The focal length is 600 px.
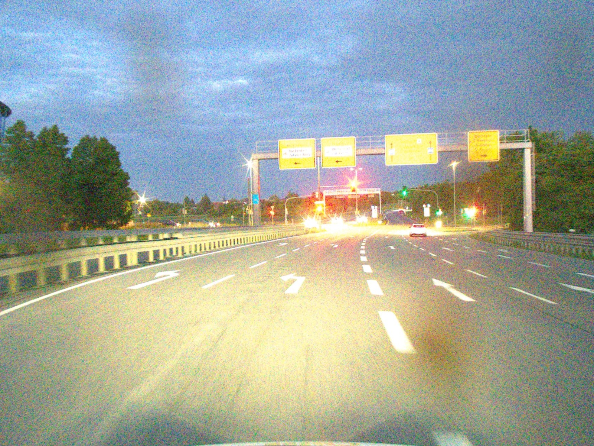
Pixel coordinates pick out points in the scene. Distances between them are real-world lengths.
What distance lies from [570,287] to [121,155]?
2628 inches

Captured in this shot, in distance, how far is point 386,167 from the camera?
47.5 metres

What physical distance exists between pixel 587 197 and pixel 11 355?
51.3 metres

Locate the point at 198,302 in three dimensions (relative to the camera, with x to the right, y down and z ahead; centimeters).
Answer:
(-192, 146, 1157)

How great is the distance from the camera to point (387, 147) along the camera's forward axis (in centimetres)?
4786

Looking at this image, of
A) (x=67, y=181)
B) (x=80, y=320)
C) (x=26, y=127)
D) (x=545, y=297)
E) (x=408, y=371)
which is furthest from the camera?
(x=67, y=181)

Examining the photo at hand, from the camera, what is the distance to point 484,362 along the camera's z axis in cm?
704

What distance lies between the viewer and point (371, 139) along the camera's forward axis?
4872cm

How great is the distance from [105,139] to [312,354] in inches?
2885

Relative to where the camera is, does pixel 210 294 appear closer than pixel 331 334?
No

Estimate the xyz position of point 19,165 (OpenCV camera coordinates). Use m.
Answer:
(-26.01, -5.17, 55.53)

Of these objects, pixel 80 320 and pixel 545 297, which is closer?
pixel 80 320

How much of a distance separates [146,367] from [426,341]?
3826 millimetres

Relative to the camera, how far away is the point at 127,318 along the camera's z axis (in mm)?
9651

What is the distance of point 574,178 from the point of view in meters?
50.6

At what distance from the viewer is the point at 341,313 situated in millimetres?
10452

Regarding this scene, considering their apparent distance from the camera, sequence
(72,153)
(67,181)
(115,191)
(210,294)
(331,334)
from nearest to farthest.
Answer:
(331,334), (210,294), (67,181), (115,191), (72,153)

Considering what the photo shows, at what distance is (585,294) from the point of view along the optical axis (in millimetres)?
14852

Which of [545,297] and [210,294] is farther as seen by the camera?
[545,297]

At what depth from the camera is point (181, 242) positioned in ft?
82.2

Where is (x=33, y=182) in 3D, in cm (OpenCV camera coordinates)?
(-2425, -354, 5440)

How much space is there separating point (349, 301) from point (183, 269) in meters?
8.48

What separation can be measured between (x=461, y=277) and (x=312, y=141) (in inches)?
1284
